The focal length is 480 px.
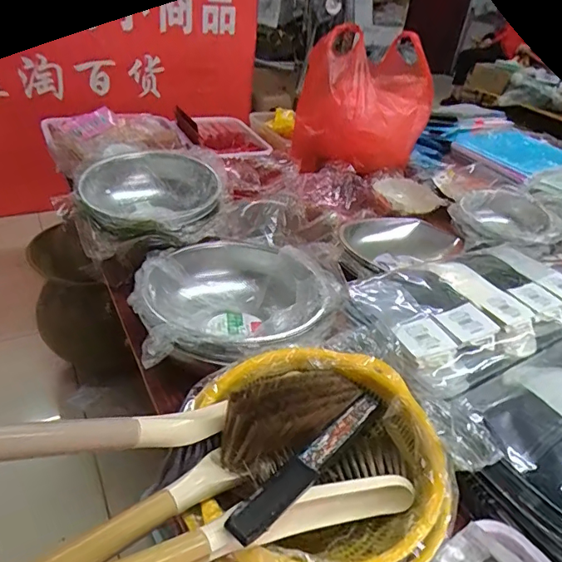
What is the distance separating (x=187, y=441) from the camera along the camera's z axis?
43.3 centimetres

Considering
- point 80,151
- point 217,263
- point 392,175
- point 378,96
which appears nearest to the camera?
point 217,263

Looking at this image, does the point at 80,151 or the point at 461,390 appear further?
the point at 80,151

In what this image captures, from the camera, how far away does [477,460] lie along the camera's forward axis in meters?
0.48

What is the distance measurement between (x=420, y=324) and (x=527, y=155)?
3.681ft

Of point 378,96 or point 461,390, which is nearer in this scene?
point 461,390

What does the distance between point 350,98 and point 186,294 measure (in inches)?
27.21

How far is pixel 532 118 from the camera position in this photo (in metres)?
2.37

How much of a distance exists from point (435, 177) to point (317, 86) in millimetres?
443

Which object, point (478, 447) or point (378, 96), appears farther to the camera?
point (378, 96)

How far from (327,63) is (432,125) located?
47.1 centimetres

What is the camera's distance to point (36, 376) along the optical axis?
4.440 feet

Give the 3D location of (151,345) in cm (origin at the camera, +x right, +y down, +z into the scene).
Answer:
(-16.2, 8.1, 59.4)

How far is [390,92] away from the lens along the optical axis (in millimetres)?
1196

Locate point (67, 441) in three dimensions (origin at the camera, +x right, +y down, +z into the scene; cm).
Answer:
(-15.7, 11.8, 34.9)

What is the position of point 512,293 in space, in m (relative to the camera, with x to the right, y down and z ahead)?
(0.360, 0.020, 0.739)

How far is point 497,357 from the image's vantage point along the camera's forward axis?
63.7 cm

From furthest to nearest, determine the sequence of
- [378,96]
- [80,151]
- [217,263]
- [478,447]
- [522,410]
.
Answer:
[378,96] > [80,151] > [217,263] > [522,410] > [478,447]

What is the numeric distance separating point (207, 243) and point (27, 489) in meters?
0.83

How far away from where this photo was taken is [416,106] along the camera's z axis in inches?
49.35

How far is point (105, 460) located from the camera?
3.983 ft

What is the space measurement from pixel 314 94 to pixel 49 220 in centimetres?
121.4

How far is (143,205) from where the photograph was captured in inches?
39.01
